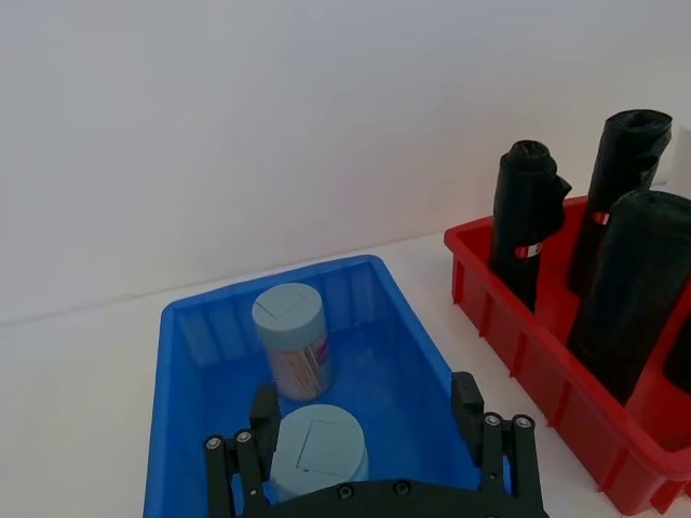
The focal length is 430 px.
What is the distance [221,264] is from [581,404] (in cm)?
34.5

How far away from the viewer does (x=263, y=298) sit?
0.296 m

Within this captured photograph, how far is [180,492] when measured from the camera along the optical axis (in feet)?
0.726

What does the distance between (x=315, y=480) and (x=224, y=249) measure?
296 millimetres

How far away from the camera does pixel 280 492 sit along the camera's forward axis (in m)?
0.190

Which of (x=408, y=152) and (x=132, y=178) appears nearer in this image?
(x=132, y=178)

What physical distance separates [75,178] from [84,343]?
150mm

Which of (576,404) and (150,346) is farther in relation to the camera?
(150,346)

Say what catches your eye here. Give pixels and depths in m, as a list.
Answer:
- blue box (189, 336): 0.325 m

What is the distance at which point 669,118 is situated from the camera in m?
0.304

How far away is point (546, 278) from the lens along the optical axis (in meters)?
0.415

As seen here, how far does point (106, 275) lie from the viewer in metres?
0.421

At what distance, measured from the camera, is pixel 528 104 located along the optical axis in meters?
0.447

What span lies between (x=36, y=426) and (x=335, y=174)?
32.8 centimetres

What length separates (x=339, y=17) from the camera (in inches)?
13.91

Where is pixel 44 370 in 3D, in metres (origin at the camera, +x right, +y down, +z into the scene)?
(-0.261, 0.102, 0.364)

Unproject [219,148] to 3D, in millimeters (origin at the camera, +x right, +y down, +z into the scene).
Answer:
(-115, -95, 385)

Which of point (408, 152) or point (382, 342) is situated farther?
point (408, 152)
